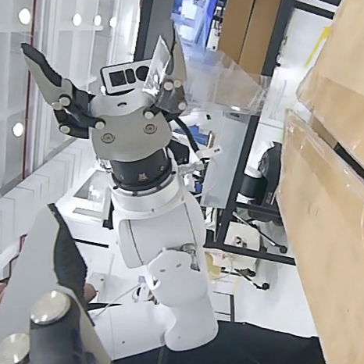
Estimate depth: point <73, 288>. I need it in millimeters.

101 millimeters

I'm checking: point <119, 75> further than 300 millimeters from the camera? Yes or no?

yes

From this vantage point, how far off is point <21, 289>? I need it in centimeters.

9.8 centimeters

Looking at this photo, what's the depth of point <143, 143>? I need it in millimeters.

370 millimeters

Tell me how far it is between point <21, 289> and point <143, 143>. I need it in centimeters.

27.7 centimeters

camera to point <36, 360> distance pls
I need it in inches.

3.1 inches

